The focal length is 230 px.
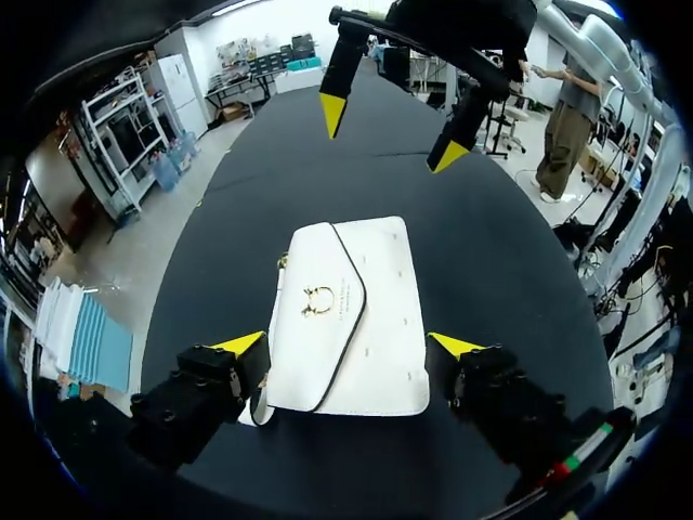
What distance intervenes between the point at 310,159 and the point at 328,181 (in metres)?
0.108

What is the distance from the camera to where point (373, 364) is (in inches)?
6.50

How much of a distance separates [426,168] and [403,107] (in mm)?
434

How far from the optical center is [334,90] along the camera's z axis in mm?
133

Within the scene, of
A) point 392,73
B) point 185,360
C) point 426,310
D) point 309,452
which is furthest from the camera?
point 392,73

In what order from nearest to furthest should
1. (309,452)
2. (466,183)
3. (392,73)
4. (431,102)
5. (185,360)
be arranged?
(185,360) < (309,452) < (466,183) < (431,102) < (392,73)

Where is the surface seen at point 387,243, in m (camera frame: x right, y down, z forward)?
(0.042, -0.015, 0.235)

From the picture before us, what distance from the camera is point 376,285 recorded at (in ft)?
0.682

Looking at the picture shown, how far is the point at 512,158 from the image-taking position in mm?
1799

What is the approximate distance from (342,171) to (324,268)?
270 mm

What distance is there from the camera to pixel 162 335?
0.249 metres

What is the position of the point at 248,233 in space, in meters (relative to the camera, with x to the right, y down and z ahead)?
(-0.160, -0.040, 0.352)

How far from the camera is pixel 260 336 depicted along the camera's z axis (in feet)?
0.330

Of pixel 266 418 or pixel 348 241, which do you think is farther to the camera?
pixel 348 241

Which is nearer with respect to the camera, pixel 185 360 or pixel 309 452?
pixel 185 360

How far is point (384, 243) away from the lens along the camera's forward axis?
0.236 meters

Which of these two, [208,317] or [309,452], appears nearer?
[309,452]

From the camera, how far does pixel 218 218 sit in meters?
0.391

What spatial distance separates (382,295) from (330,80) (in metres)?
0.181

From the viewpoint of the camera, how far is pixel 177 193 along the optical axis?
2193mm

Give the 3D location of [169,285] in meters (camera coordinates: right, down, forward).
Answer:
(-0.302, 0.047, 0.305)

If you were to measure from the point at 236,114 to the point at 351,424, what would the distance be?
5.354 metres

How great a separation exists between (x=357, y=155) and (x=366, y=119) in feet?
0.794
